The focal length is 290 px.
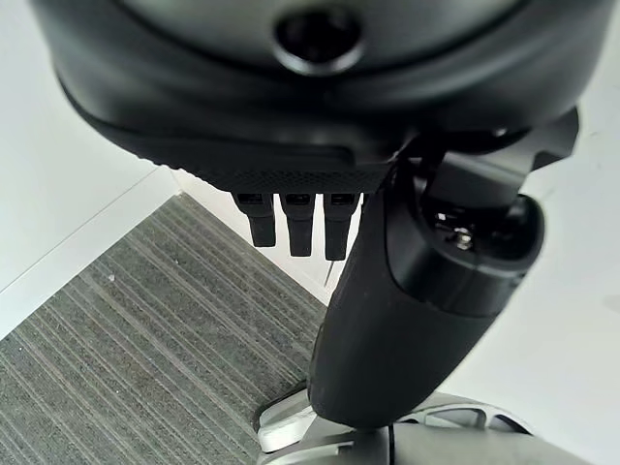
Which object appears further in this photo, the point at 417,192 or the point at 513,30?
the point at 417,192

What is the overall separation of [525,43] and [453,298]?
4.5 cm

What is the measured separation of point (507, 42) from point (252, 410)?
60.4 centimetres

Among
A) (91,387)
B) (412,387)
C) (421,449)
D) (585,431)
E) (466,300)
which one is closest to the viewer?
(466,300)

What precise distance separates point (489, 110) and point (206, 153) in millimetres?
54

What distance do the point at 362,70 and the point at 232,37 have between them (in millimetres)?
20

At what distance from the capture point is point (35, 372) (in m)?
0.509

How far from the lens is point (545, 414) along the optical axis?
30.6cm

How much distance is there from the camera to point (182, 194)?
26.09 inches

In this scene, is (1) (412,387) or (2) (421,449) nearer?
(1) (412,387)

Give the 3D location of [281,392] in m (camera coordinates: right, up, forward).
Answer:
(-0.077, -0.275, 0.538)

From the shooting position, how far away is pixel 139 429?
1.637 feet

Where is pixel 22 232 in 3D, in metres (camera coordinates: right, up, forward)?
(-0.462, 0.016, 0.443)

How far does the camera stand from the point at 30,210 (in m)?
0.432

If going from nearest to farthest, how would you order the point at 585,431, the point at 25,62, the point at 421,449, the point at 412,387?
the point at 412,387 → the point at 421,449 → the point at 585,431 → the point at 25,62

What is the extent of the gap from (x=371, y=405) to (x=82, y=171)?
56.8cm

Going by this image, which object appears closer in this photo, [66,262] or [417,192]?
[417,192]

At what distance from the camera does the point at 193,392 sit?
525 mm

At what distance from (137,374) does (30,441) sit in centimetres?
19.3

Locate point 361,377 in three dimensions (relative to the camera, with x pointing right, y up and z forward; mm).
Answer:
(11, -40, 86)

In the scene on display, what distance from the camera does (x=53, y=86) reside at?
1.182 feet

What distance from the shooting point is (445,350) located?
0.232 ft

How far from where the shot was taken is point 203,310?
0.574 meters
